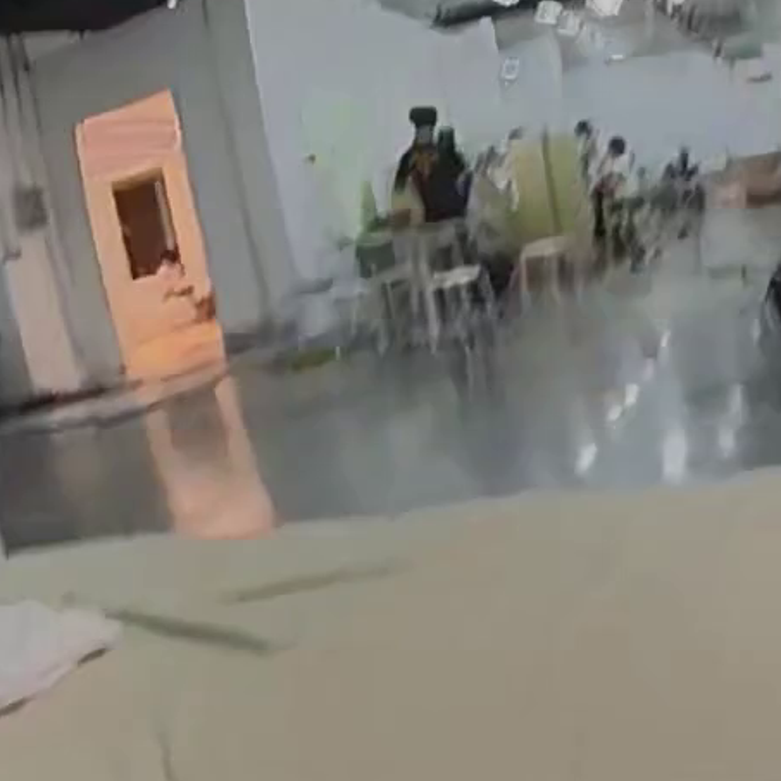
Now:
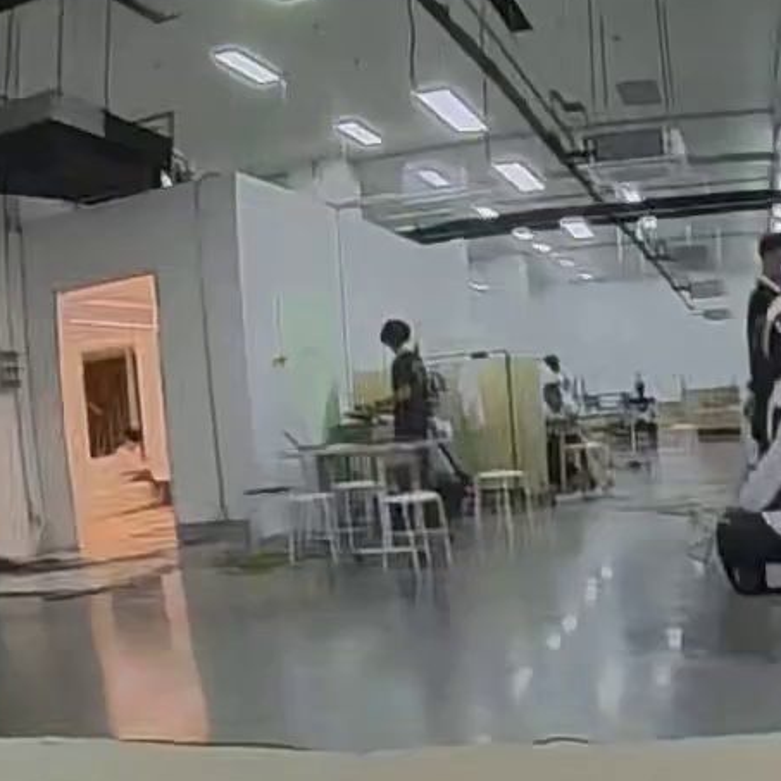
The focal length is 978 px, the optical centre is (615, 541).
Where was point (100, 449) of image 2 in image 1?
[140, 271]
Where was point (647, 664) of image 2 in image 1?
[710, 425]
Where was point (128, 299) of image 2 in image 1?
[148, 121]
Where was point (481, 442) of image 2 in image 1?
[524, 219]
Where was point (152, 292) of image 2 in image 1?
[171, 110]
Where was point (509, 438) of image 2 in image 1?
[552, 214]
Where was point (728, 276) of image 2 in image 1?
[765, 38]
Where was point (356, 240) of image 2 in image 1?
[376, 31]
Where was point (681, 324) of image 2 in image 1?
[722, 91]
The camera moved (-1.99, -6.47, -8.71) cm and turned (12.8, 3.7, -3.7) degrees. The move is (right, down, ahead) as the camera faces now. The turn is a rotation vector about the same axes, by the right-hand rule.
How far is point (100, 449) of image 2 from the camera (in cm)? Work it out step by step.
Same point in image 1: (140, 271)
Lens distortion: too large to triangulate
Depth ≈ 740.6 cm
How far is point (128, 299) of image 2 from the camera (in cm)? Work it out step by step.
Same point in image 1: (148, 121)
Lens distortion: too large to triangulate
Depth ≈ 722.7 cm
